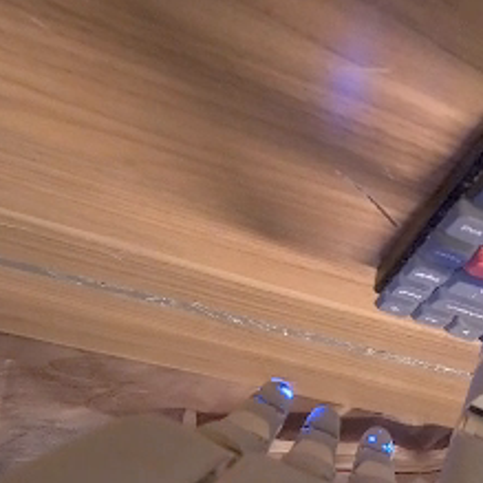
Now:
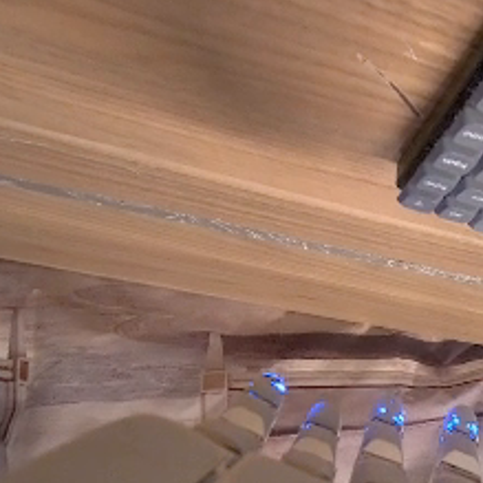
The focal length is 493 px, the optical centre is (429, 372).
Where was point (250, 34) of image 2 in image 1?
[233, 148]
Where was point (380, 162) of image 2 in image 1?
[360, 264]
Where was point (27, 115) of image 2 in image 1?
[12, 203]
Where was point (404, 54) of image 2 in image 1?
[381, 173]
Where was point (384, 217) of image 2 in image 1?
[364, 311]
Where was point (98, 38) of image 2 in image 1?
[85, 142]
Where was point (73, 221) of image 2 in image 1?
[53, 298]
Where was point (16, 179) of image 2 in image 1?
out of view
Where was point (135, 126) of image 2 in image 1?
[119, 219]
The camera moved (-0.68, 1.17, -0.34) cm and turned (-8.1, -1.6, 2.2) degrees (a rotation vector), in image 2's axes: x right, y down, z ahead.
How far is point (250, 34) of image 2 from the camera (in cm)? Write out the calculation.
Match in image 1: (233, 148)
Lens distortion: small, but non-square pixels can throw off triangulation
Depth ≈ 16.6 cm
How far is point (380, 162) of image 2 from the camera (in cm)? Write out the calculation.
Match in image 1: (360, 264)
Lens distortion: small, but non-square pixels can throw off triangulation
Depth ≈ 23.7 cm
